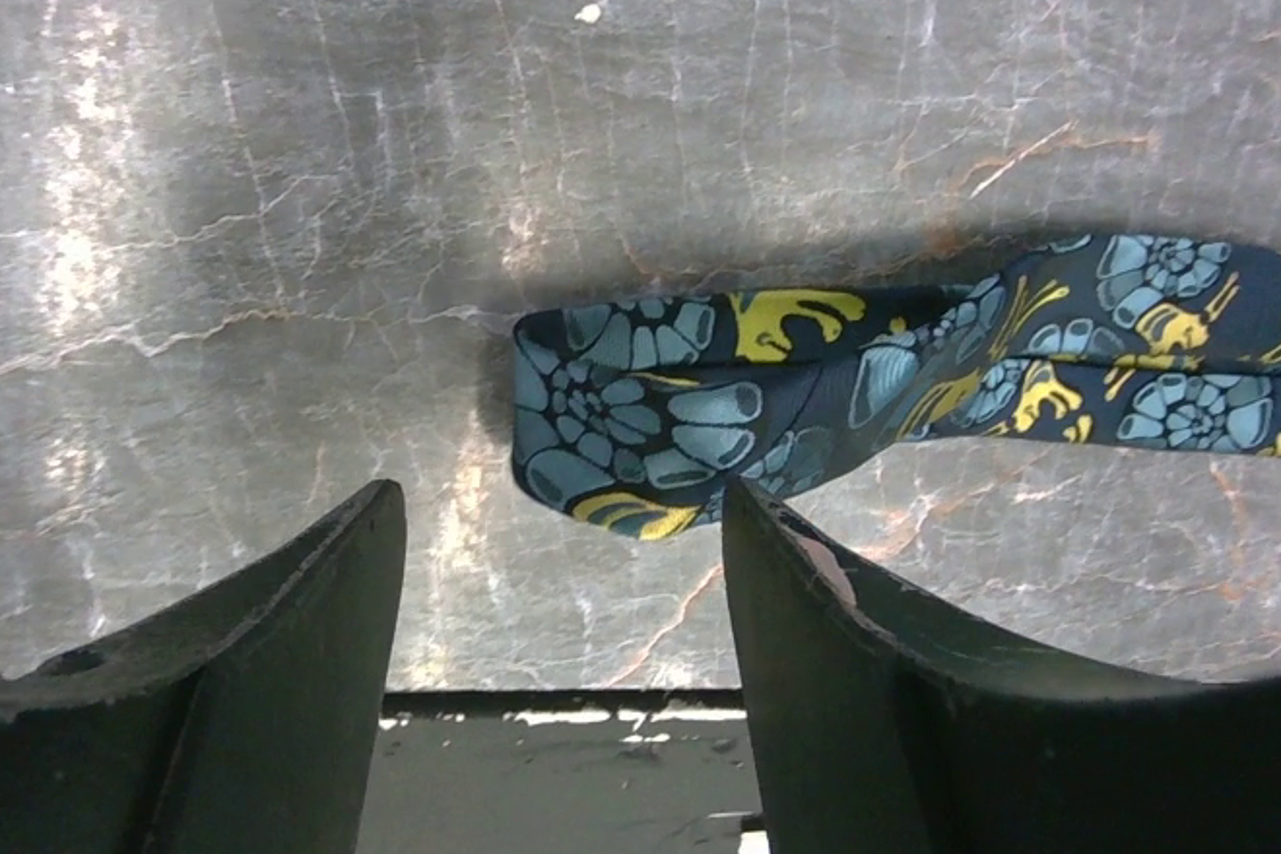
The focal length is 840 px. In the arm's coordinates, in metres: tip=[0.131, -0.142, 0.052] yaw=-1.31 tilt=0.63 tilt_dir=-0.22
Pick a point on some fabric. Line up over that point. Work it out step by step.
Fabric: at (1142, 340)
Spot straight below the gripper: (537, 472)
Offset right in the image ≈ 0.177 m
Offset up in the image ≈ 0.004 m
Image right, in the arm's axes = (cos(yaw), sin(yaw)) = (cos(-1.31), sin(-1.31)) = (0.258, -0.966)
Image up, in the arm's axes = (-sin(yaw), cos(yaw)) = (0.966, 0.258)
Move = offset right × image right + offset up × image up = 0.177 × (0.258, -0.966) + 0.004 × (0.966, 0.258) = (0.050, -0.170) m
New position = tip + move = (0.131, -0.142) + (0.050, -0.170) = (0.181, -0.312) m
Distance to move = √(0.050² + (-0.170)²) = 0.177 m
Already lined up (within 0.02 m)? 0.177 ≥ 0.02, so no
